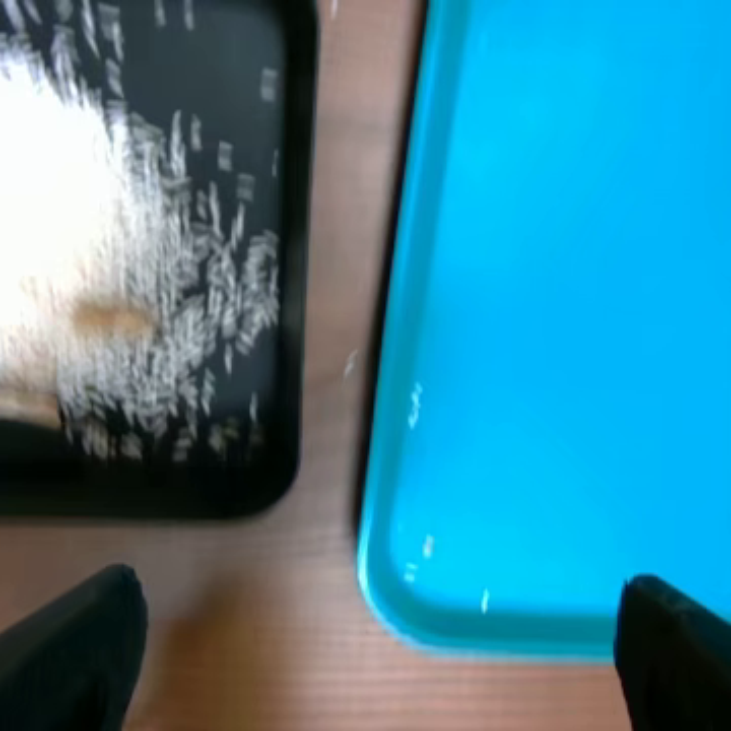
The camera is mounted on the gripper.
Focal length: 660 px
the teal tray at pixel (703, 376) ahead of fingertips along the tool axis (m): 0.18
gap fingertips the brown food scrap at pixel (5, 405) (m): 0.20
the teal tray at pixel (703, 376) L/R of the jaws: right
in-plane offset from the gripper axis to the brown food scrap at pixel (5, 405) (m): left: 0.14 / down: 0.05
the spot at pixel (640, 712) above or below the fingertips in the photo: below
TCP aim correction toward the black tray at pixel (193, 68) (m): left: 0.06 / up: 0.07
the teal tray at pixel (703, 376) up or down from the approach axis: down
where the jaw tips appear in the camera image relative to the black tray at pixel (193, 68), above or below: below
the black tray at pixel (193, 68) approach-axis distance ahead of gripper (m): 0.18
